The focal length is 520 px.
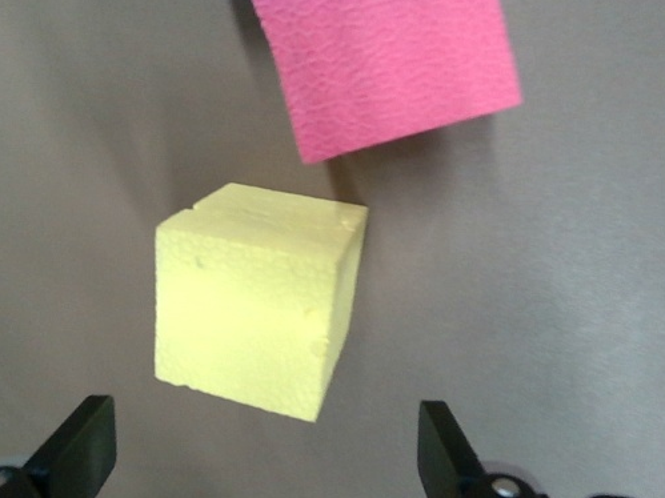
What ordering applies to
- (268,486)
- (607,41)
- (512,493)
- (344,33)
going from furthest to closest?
1. (268,486)
2. (607,41)
3. (344,33)
4. (512,493)

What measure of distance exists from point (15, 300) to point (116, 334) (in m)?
0.060

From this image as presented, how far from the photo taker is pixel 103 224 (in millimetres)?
235

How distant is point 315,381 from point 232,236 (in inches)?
2.10

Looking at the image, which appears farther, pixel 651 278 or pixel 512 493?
pixel 651 278

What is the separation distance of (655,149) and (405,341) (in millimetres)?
117

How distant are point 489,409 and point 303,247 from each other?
125 millimetres

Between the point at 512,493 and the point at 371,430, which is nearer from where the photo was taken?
the point at 512,493

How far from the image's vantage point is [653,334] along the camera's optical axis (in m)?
0.205

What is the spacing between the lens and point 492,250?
0.673 ft

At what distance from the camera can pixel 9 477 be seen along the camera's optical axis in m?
0.104

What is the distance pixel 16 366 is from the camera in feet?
0.906

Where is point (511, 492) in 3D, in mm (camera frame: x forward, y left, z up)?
(107, -36, -49)

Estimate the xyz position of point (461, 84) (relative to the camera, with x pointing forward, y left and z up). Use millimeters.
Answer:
(130, -32, 41)

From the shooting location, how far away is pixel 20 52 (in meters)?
0.213

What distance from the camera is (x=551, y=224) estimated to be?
19.8 centimetres

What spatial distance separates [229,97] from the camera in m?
0.203

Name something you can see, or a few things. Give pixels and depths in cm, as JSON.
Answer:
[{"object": "red block", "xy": [383, 27], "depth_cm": 12.9}, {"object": "yellow block", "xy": [256, 305], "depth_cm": 16.1}]
